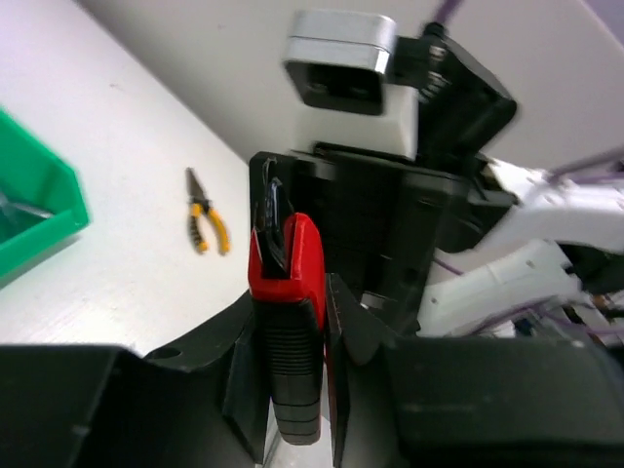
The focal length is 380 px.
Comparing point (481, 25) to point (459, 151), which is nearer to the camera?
point (459, 151)

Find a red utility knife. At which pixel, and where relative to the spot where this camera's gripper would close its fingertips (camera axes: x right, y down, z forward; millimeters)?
(287, 261), offset (-1, -11, -51)

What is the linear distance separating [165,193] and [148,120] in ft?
0.521

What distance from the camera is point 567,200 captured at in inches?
12.57

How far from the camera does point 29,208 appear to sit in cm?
40.2

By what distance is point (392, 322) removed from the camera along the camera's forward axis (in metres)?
0.192

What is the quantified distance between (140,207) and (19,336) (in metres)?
0.225

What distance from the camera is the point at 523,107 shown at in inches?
23.63

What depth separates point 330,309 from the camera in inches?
4.17

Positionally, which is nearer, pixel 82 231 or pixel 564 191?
pixel 564 191

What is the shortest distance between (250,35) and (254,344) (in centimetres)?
72.0

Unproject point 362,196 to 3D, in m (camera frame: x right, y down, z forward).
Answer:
(0.023, -0.021, 0.184)

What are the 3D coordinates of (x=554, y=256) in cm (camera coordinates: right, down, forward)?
(27.3, 2.0, 42.9)

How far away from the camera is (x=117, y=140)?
567 mm

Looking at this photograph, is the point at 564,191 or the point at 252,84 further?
the point at 252,84

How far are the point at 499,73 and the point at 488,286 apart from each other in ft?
1.150

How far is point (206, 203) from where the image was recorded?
1.966 ft

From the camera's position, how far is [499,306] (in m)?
0.455
